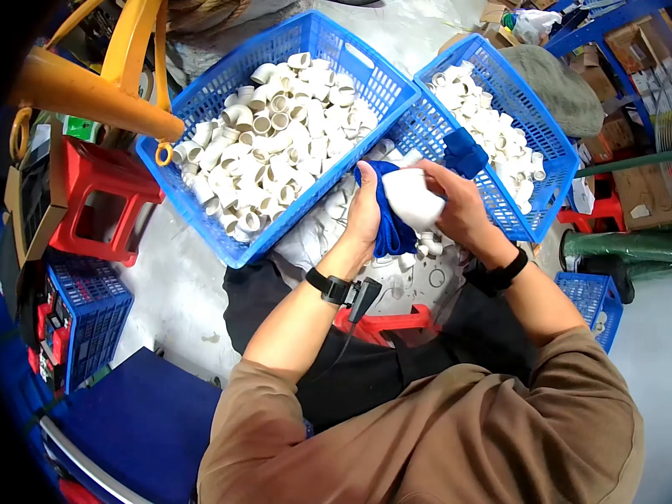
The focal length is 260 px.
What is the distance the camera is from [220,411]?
0.851ft

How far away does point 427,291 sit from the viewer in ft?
3.52

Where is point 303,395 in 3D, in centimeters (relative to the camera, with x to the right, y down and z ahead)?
(-6.4, 24.8, 39.9)

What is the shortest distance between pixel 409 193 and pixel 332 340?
0.29 m

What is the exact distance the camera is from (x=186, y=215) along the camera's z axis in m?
0.53

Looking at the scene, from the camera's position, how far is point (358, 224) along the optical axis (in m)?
0.34

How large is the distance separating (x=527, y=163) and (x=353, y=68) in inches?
33.33

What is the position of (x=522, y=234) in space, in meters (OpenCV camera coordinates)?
(0.667, -0.063, 0.759)

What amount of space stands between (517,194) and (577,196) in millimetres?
710

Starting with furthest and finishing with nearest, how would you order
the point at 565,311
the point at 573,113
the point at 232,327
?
the point at 573,113 → the point at 232,327 → the point at 565,311

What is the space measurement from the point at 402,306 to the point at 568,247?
4.159ft

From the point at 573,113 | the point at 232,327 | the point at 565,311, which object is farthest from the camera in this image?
the point at 573,113

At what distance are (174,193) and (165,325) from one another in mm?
658

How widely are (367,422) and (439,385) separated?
117 mm

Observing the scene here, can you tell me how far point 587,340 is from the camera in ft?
0.67

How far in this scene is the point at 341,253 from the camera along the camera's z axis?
0.36 metres

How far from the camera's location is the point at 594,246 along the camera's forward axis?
3.401 ft

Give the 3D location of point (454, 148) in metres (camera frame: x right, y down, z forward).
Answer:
(0.327, -0.296, 0.636)

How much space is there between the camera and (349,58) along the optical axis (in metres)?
0.68

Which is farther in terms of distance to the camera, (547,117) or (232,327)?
(547,117)

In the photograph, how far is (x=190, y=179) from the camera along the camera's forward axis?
69.9cm

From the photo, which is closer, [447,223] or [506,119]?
[447,223]

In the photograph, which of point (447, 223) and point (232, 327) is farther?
point (232, 327)
